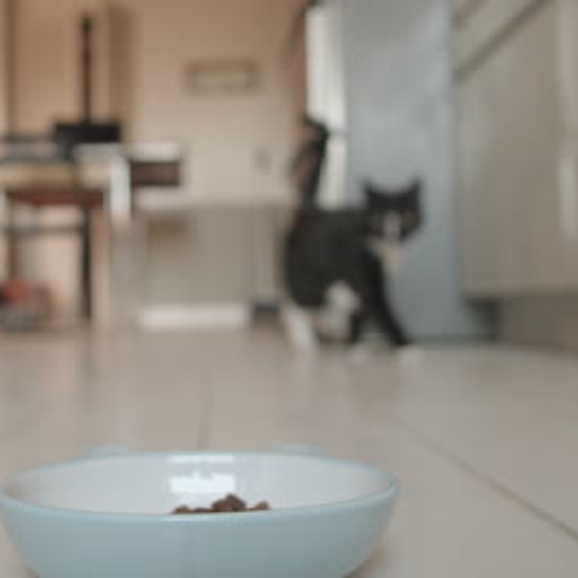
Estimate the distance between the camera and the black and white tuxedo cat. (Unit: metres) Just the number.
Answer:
1.7
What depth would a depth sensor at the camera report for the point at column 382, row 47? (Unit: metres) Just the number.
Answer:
1.9
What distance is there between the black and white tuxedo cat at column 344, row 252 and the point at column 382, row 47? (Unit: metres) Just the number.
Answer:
0.5
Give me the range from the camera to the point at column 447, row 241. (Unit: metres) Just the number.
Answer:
1.8
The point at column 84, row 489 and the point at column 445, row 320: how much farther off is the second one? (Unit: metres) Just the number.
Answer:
1.1
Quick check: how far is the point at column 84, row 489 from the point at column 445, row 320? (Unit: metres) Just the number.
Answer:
1.3
